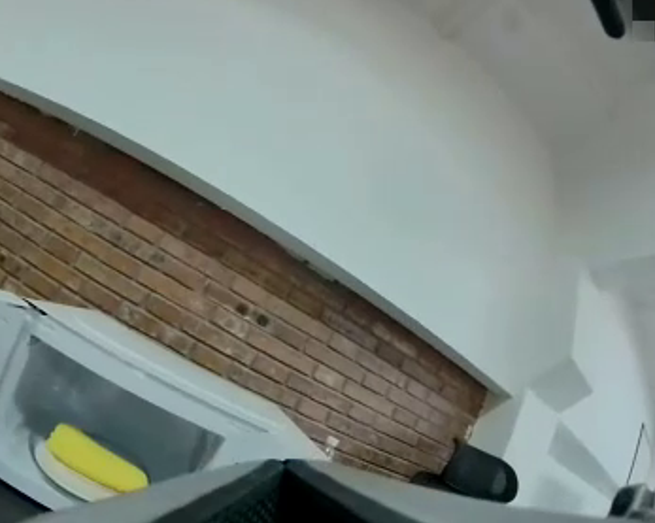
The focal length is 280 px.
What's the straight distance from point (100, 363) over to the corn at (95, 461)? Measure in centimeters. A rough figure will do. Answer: ~16 cm.
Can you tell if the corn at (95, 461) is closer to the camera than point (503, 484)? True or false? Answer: True.
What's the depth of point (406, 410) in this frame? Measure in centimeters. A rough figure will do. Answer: ~97 cm.
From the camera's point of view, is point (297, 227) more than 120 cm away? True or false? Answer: False.
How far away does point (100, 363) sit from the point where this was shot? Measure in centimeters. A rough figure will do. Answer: ~25 cm.
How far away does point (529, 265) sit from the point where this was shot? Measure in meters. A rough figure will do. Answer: ~1.30 m.
